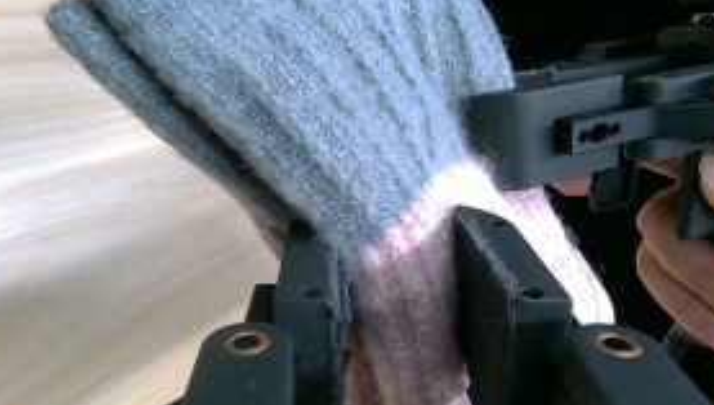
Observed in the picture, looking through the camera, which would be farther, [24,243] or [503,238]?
[24,243]

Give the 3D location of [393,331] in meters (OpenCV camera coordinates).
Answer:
(0.006, 0.022, 0.094)

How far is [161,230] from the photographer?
0.813 feet

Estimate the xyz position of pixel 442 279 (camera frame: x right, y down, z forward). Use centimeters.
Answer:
(1.5, 1.4, 9.8)

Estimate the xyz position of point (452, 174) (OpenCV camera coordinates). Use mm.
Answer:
(19, -6, 113)

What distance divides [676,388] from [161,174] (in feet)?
0.787

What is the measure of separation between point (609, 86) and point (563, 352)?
93mm

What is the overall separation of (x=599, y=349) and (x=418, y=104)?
0.199 feet

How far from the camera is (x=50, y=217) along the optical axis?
0.218 metres

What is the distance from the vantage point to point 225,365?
0.064 meters

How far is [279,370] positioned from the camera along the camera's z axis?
0.209 feet

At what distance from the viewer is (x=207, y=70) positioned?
0.088 meters

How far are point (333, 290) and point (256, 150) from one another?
0.026m

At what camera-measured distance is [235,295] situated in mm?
258

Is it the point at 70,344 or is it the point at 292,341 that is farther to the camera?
the point at 70,344

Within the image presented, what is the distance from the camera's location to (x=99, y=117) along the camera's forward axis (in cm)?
25.4

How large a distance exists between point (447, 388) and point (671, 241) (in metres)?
0.133

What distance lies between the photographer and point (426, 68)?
0.397 ft

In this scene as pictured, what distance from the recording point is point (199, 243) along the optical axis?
0.258 meters

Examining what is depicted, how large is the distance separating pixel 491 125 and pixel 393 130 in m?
0.039

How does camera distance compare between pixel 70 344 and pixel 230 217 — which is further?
pixel 230 217

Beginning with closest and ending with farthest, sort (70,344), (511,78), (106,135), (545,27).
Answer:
(511,78) < (70,344) < (106,135) < (545,27)

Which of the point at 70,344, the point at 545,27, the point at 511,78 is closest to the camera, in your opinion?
the point at 511,78
